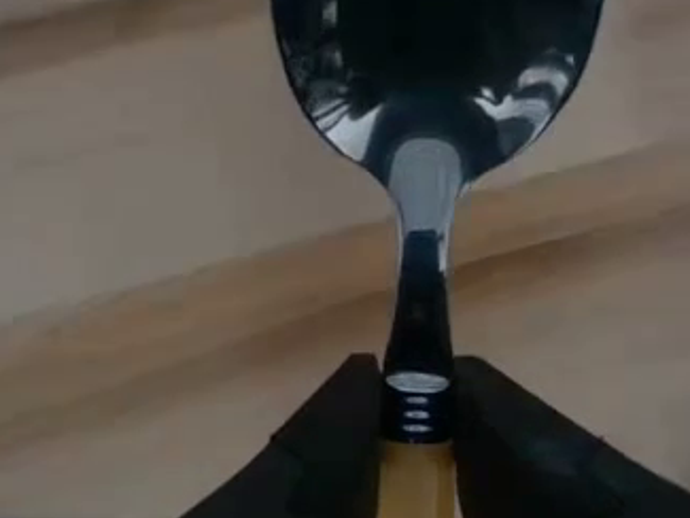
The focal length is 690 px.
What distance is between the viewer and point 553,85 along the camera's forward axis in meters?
0.10

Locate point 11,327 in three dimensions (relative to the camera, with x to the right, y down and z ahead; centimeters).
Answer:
(-6.5, 1.4, 13.5)

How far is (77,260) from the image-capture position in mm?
134

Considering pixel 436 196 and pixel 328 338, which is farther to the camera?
pixel 328 338

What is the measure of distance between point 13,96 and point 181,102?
0.100 ft

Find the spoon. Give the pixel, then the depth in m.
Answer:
(438, 11), 0.096 m

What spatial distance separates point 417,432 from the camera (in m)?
0.09

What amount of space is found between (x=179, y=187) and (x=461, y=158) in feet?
0.19

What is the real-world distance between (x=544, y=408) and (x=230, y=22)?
8.8cm

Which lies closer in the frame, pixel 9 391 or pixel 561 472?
pixel 561 472

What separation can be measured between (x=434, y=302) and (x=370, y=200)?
4.1 cm

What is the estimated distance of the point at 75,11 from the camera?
12.6cm

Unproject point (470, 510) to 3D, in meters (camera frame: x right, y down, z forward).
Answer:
(0.016, 0.033, 0.089)

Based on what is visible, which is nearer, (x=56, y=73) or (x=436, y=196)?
(x=436, y=196)

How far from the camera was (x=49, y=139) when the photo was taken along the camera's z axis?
12.9 centimetres

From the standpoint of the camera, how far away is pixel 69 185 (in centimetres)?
13.1

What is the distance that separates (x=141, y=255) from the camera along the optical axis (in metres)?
0.13

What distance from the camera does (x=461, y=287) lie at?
13.9 centimetres
